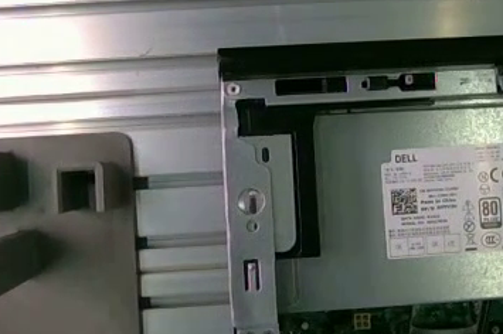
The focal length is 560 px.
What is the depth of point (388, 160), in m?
0.219
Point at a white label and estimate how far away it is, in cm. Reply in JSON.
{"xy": [502, 196], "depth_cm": 22.0}
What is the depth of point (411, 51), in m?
0.209
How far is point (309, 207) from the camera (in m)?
0.206
